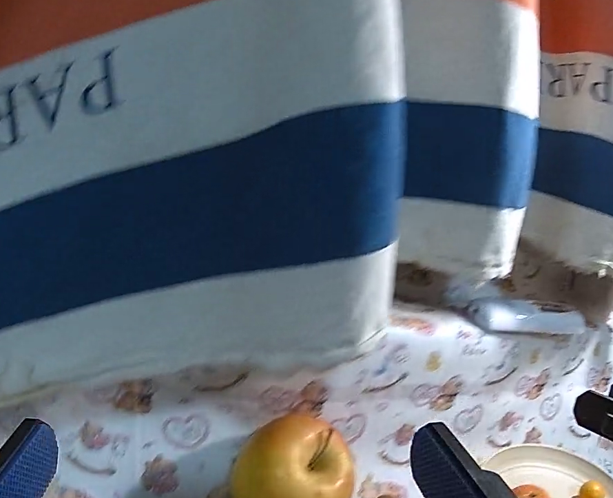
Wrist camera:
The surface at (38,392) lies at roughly 0.183 m from the camera.
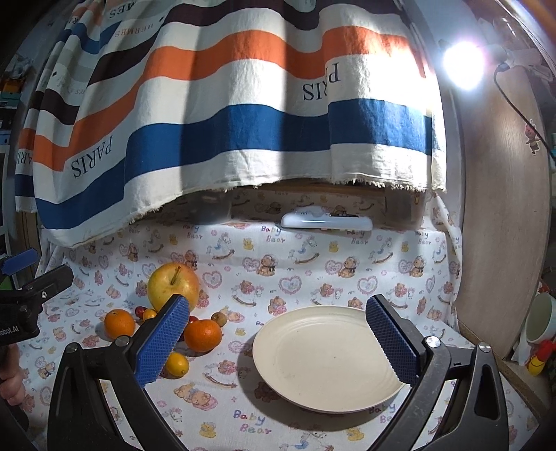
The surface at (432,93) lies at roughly 0.208 m from the camera.
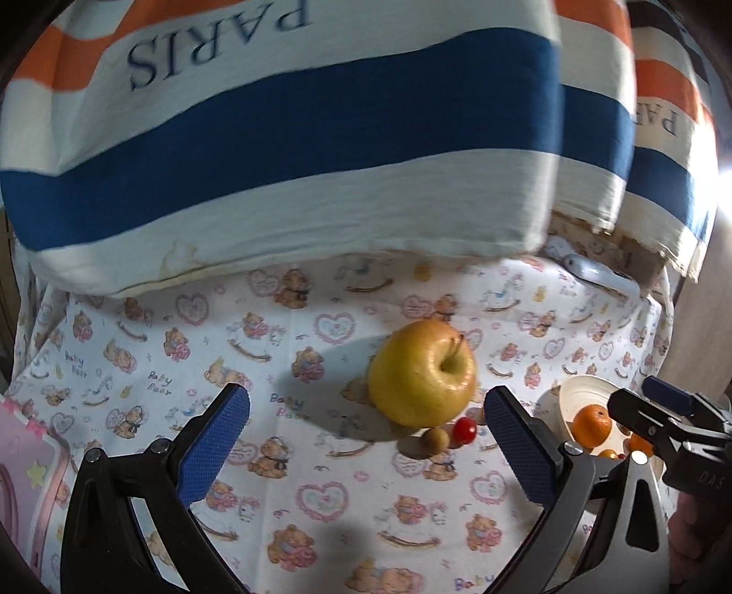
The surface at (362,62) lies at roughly 0.104 m from the camera.
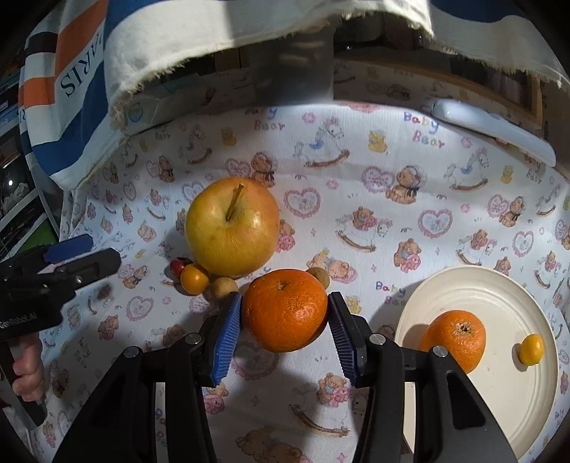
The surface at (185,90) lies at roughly 0.209 m from the camera.
